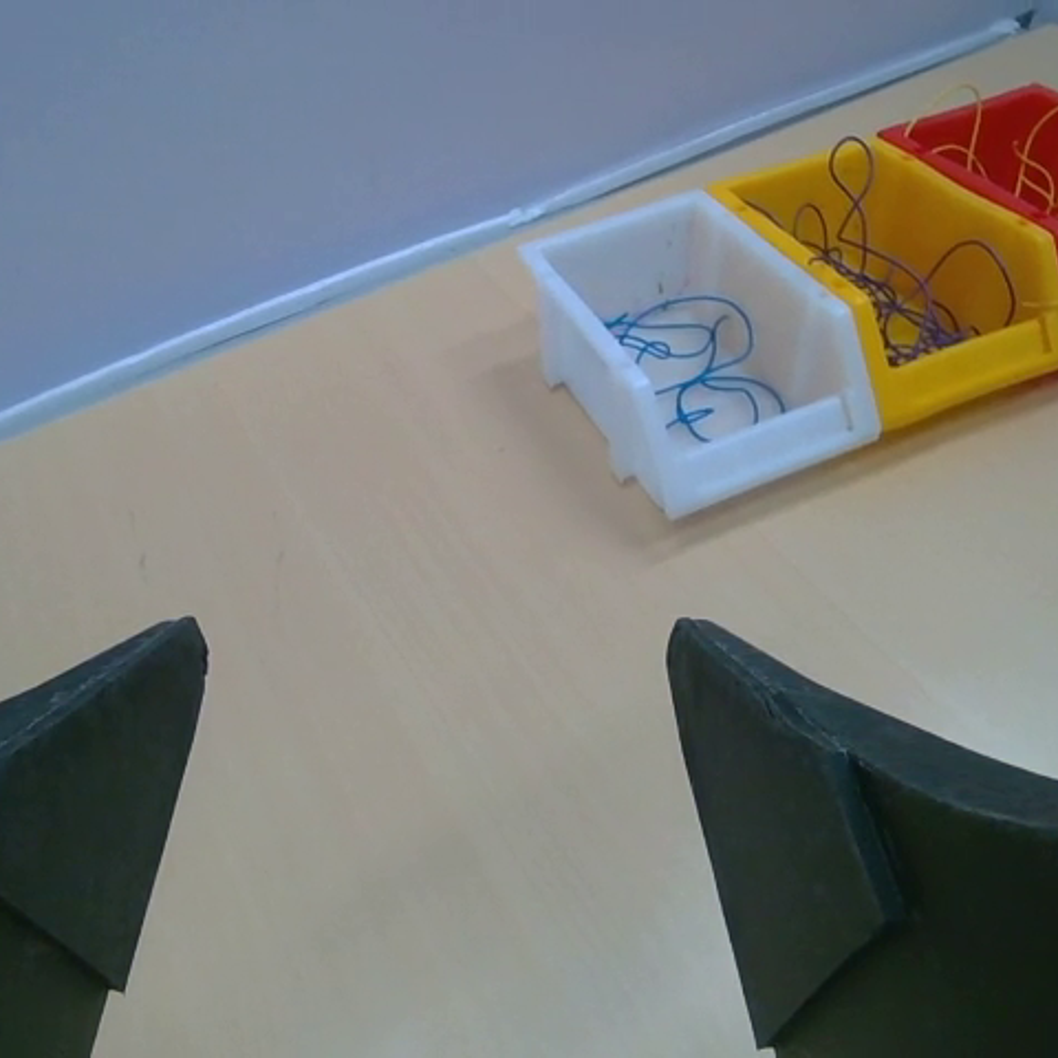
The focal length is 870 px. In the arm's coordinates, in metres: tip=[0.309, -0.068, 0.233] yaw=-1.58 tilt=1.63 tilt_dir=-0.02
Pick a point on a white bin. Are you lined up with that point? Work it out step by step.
White bin: pixel (673, 247)
Spot straight below the gripper: (534, 997)
Error right in the image ~ 0.109 m
Error up in the image ~ 0.385 m
Image right, in the arm's axes = (cos(yaw), sin(yaw)) = (cos(-1.58), sin(-1.58)) = (-0.009, -1.000)
Image up, in the arm's axes = (-sin(yaw), cos(yaw)) = (1.000, -0.009)
Move = error right * image right + error up * image up = 0.109 * (-0.009, -1.000) + 0.385 * (1.000, -0.009) = (0.384, -0.112) m
Goal = tip + move = (0.309, -0.068) + (0.384, -0.112) = (0.693, -0.180) m
Distance to move = sqrt(0.384**2 + (-0.112)**2) = 0.400 m
Lined up (within 0.02 m)? 0.400 >= 0.02, so no
